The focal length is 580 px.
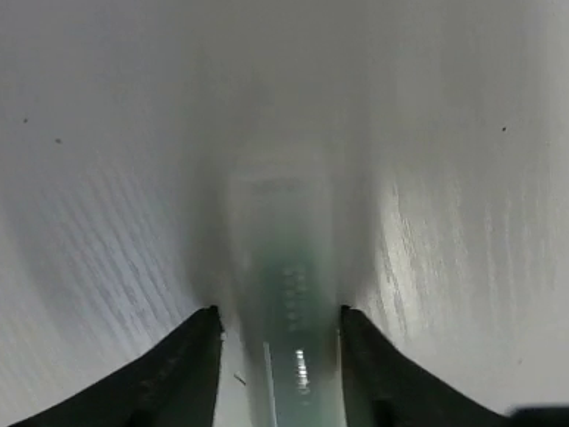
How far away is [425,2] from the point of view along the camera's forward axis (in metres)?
0.121

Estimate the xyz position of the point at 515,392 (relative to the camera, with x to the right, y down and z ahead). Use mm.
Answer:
(68, 52, 164)

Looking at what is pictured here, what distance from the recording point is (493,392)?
0.163m

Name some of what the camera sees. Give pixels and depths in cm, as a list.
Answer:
- pale green stick [287, 336]: 14.1 cm

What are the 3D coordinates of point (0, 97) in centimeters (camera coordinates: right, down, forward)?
(-6.1, -2.5, 12.6)

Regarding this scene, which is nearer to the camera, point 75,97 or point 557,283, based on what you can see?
point 75,97

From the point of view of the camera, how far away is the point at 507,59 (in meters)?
0.126

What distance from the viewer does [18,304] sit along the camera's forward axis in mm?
146

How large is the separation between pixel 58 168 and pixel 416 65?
0.083m

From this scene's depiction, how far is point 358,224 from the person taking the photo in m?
0.141

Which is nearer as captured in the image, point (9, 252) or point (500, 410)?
point (9, 252)

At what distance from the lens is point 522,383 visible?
0.533ft

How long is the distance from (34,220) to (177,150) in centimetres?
3.8

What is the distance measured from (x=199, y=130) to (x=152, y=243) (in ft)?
0.101

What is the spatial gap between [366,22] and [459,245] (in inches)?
2.32

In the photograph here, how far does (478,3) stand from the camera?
12.1 cm

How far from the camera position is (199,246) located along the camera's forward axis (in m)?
0.142
